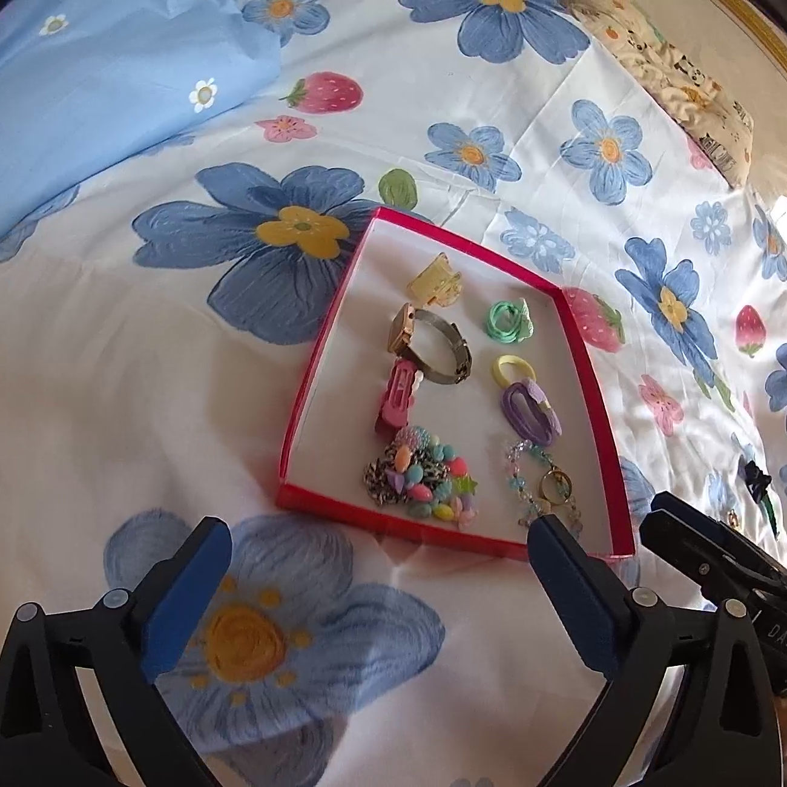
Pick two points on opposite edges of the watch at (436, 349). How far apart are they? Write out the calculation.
True size ≈ 6.2 cm
Opposite edges: (391, 325), (470, 367)
Apparent size = √((470 − 391)² + (367 − 325)²) = 89 px
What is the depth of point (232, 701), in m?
0.096
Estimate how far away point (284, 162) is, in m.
0.345
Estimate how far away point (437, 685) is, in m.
0.111
